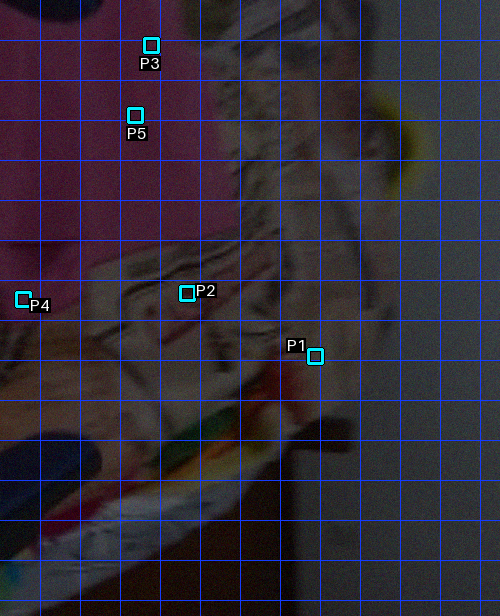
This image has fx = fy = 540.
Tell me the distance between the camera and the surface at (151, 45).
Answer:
374 mm
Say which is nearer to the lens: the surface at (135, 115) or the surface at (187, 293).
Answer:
the surface at (135, 115)
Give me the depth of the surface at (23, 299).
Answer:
299 mm
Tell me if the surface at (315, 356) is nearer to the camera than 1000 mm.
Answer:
yes
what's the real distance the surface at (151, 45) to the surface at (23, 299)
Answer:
219 mm
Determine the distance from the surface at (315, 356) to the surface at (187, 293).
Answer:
221 mm
